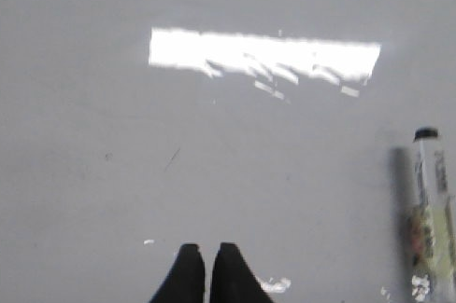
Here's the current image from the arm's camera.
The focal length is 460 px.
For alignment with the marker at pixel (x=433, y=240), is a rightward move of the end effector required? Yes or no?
Yes.
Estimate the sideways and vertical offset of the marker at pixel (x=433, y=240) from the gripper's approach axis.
5.2 in to the right and 3.0 in down.
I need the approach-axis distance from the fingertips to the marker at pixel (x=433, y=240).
5.4 in.
